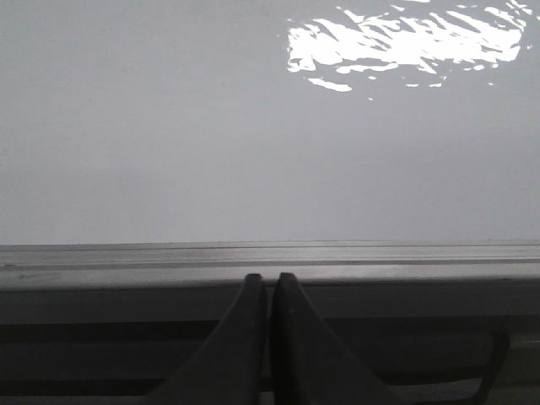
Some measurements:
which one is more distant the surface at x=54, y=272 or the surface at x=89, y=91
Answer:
surface at x=89, y=91
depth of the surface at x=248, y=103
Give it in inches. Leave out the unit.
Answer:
7.7
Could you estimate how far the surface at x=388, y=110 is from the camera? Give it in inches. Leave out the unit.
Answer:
7.9
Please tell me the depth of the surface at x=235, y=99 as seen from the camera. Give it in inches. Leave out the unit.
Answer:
7.7
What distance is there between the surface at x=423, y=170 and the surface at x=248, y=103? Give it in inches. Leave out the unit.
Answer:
3.4
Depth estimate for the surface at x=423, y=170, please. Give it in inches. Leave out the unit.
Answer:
7.7
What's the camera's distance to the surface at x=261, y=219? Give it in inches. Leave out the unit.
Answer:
7.5
